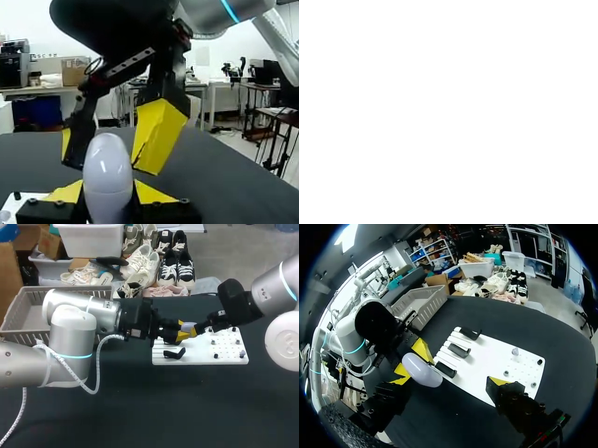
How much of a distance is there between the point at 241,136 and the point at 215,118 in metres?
0.720

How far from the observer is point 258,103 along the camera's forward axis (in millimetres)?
3237

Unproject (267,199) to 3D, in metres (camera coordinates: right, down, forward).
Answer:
(0.215, 0.151, 0.300)

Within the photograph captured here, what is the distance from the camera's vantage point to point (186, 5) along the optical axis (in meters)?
0.281

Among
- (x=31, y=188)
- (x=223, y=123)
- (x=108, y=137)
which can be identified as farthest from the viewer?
(x=223, y=123)

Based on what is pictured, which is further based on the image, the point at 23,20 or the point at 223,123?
the point at 223,123

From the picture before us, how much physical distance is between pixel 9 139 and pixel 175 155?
0.505 metres

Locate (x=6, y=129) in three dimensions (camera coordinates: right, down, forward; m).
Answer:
(-1.520, 0.203, 1.843)

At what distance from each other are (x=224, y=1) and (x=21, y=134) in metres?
0.681

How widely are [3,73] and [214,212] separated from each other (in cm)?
279.6

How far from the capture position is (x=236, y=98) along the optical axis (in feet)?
11.648

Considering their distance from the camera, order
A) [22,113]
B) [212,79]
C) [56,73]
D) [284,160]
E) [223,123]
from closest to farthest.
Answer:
[284,160]
[22,113]
[56,73]
[212,79]
[223,123]

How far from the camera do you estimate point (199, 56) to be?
9.569 ft

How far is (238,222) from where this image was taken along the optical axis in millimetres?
255

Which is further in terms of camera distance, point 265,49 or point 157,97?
point 265,49

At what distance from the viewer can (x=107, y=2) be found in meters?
0.144

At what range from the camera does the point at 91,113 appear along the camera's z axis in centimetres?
20.1

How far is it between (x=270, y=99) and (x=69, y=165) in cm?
347.8

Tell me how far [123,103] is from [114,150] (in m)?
2.617

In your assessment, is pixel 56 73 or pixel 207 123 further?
pixel 207 123

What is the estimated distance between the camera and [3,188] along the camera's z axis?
0.970 feet

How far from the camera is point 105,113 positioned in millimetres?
3144

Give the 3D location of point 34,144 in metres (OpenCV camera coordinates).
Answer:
(-0.325, 0.096, 0.526)
